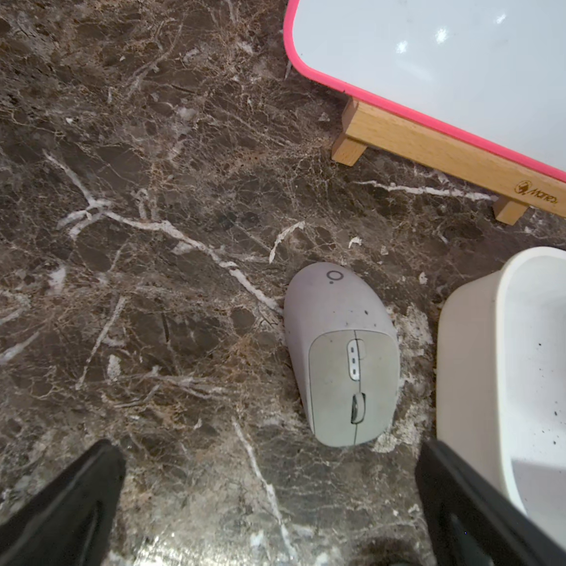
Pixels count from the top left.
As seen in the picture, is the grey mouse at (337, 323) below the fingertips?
no
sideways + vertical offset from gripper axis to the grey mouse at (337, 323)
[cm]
right: 4.0cm, down: 2.5cm
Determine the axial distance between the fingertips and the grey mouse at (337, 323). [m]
~0.096m
